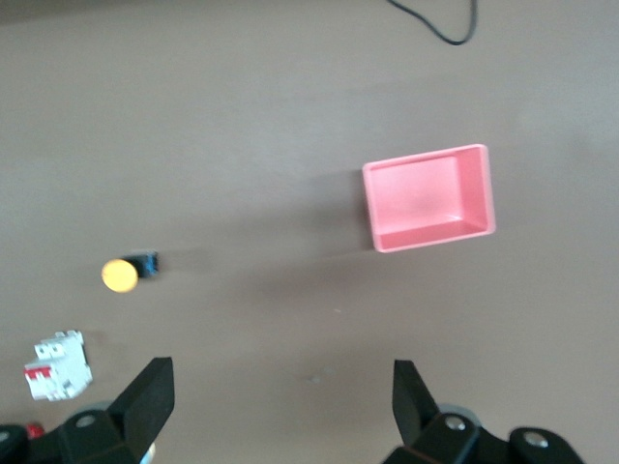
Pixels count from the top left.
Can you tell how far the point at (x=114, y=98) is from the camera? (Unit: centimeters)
48.6 centimeters
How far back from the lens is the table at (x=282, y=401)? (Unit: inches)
21.8 inches
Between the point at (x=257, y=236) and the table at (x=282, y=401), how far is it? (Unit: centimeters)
25.0 centimeters
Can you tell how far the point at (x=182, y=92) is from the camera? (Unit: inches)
19.2 inches
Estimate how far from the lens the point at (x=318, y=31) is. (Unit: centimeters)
48.1 centimeters
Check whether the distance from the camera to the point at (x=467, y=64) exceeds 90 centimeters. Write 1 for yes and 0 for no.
0
